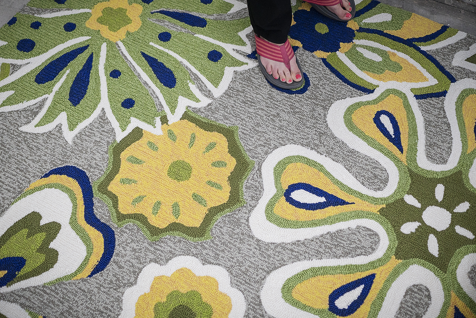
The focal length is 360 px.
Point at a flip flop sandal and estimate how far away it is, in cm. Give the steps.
Pixel: (278, 57)
Opposite edges: (255, 34), (295, 87)
Size in the image = sqrt((295 - 255)**2 + (87 - 34)**2) = 66 px
Real size ~ 21.0 cm
Distance = focal length * real size / size in the image = 360 * 21.0 / 66 = 114.5 cm
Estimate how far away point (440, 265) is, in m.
0.941
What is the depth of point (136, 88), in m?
1.154
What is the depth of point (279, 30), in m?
1.056
